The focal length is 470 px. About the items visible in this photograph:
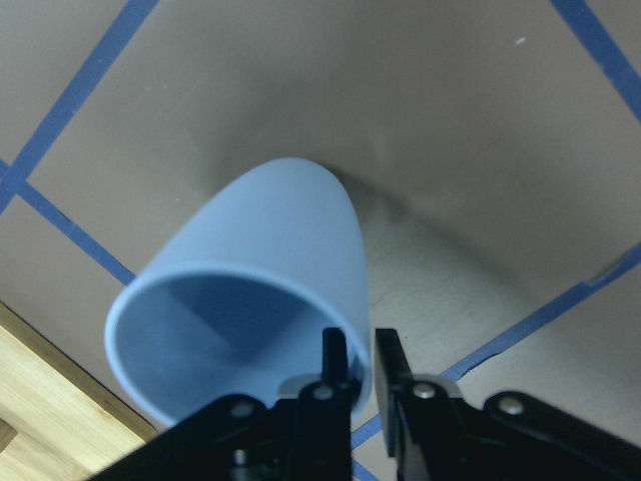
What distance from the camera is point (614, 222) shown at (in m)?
0.218

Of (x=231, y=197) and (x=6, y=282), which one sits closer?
(x=231, y=197)

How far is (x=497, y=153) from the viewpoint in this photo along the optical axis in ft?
0.689

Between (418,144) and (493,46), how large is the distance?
50 mm

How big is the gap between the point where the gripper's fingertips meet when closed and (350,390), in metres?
0.042

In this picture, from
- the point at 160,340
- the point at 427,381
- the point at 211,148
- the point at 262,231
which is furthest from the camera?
the point at 211,148

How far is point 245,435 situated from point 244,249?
0.185 feet

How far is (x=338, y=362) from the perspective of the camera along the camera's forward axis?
5.09 inches

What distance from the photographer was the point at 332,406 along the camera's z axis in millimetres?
106

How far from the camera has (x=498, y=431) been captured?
10.1 cm

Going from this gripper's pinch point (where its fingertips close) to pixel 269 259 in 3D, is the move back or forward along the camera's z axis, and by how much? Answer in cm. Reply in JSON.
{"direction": "back", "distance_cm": 2.0}

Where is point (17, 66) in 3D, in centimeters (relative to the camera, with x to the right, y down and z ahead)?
(-14.2, -7.9, 21.3)

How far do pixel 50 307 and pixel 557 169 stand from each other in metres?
0.275

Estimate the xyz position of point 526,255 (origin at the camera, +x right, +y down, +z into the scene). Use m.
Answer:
(0.096, 0.008, 0.228)

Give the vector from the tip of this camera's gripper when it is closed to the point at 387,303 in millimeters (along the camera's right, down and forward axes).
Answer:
(19, -5, 86)

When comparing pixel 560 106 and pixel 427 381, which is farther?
pixel 560 106

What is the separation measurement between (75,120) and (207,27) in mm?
79

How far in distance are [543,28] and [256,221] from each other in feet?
0.460

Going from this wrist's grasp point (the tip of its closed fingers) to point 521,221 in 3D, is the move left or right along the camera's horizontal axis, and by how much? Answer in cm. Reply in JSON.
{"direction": "right", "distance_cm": 8.0}

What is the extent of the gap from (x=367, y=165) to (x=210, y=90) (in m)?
0.078

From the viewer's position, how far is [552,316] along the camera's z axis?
240mm

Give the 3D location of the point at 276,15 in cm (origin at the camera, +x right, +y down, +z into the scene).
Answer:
(-2.2, -9.3, 19.6)

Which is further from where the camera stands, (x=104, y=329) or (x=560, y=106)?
(x=104, y=329)

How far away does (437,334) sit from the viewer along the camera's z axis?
25.0 cm

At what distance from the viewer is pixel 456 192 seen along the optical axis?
0.219m

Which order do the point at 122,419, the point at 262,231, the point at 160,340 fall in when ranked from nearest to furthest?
the point at 262,231, the point at 160,340, the point at 122,419

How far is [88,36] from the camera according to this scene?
205 mm
